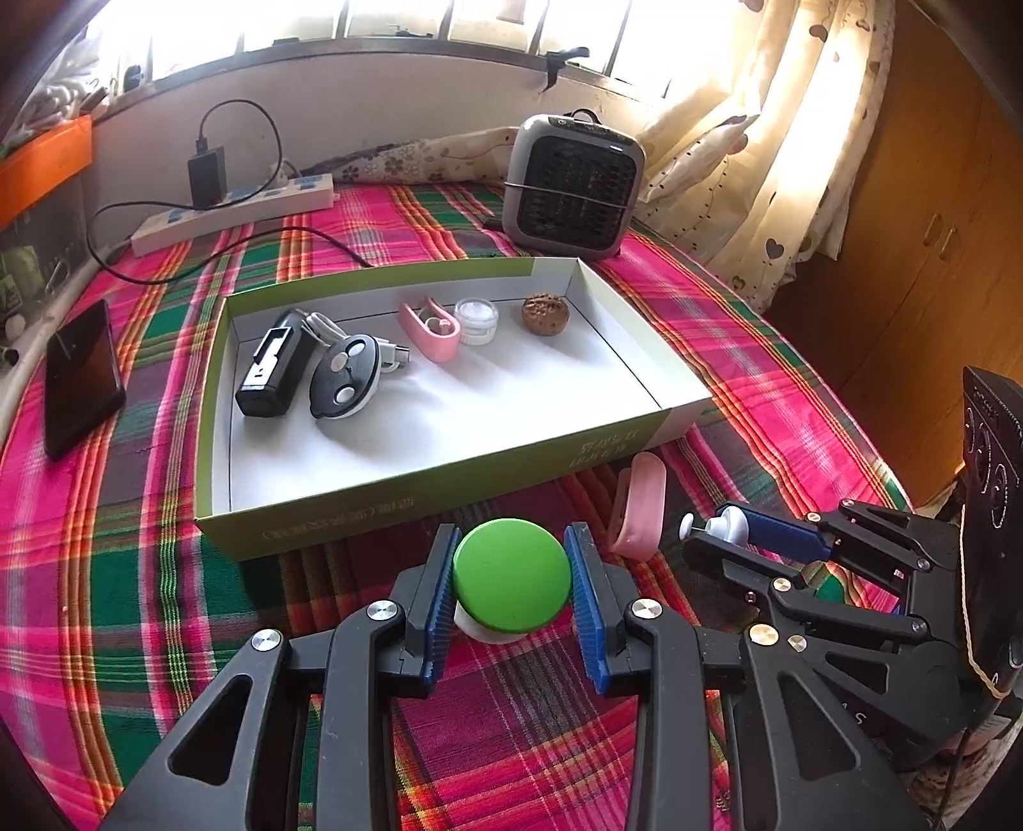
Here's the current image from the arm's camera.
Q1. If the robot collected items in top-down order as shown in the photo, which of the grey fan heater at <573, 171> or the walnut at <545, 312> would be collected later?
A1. the walnut

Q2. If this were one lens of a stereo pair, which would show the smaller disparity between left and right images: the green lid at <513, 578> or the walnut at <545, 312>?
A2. the walnut

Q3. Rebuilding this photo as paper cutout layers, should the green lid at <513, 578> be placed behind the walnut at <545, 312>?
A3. no

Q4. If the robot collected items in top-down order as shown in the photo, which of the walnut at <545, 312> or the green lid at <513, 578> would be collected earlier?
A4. the walnut

